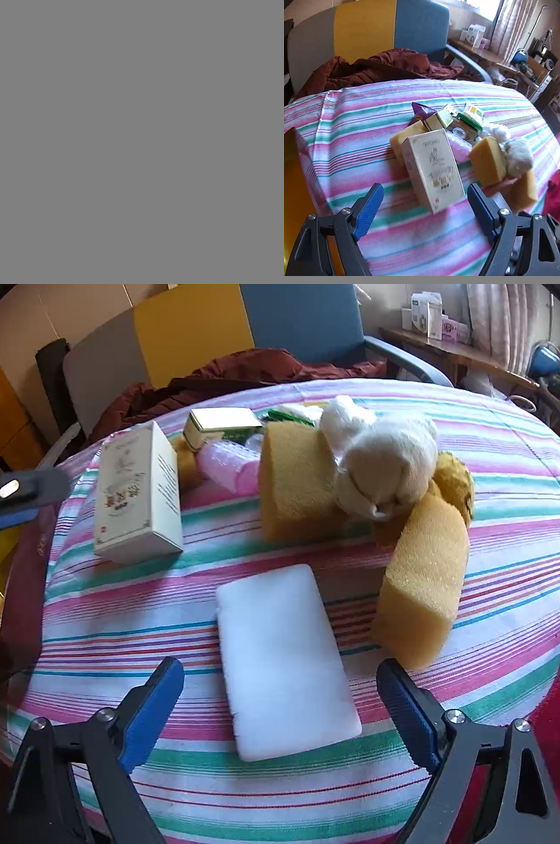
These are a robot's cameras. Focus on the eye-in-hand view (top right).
Camera distance of the white plush toy at pixel column 513, row 153?
7.8 inches
Quick one: depth of the spot at column 479, row 204?
3.3 inches
Need the farther of the small tin at pixel column 439, row 120 and the cream carton at pixel column 432, row 167 from the camera.
the small tin
The spot at column 494, row 57 or the spot at column 375, row 162: which one is farther away from the camera?
the spot at column 494, row 57
